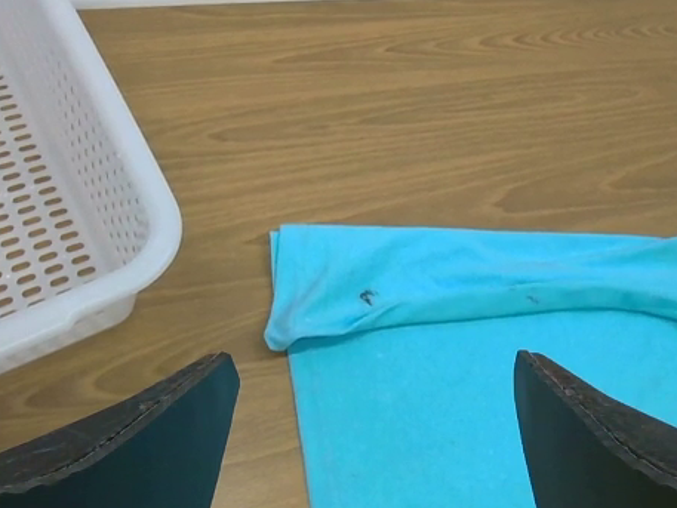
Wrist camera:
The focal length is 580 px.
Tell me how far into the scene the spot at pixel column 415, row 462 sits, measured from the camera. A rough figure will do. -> About 33 centimeters.
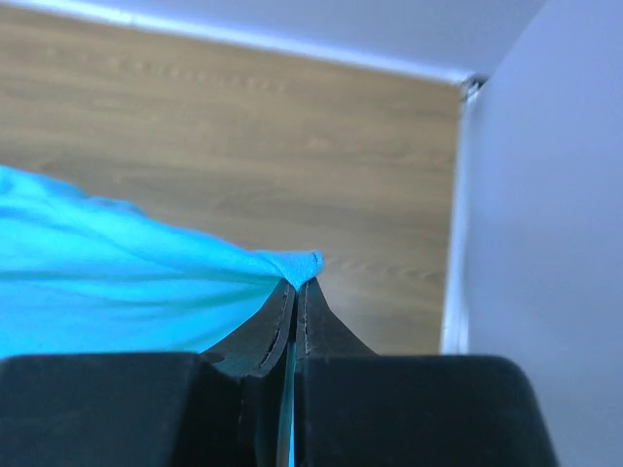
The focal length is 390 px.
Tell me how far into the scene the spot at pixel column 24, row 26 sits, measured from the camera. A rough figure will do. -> About 56 centimeters.
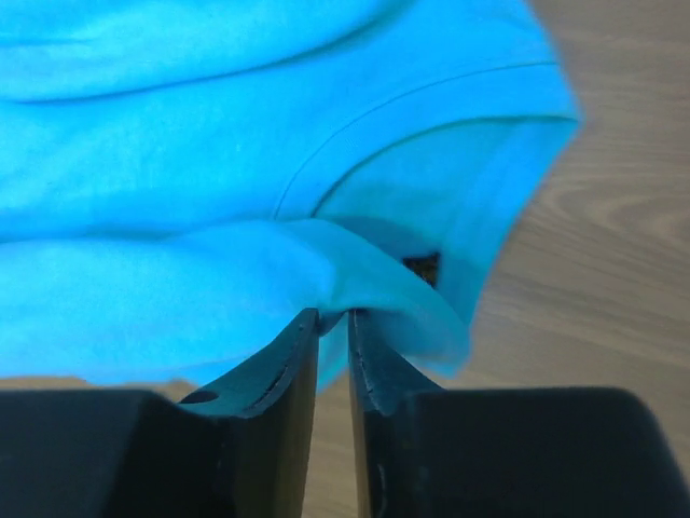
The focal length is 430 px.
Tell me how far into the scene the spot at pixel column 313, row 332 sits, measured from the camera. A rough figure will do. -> About 12 centimeters.
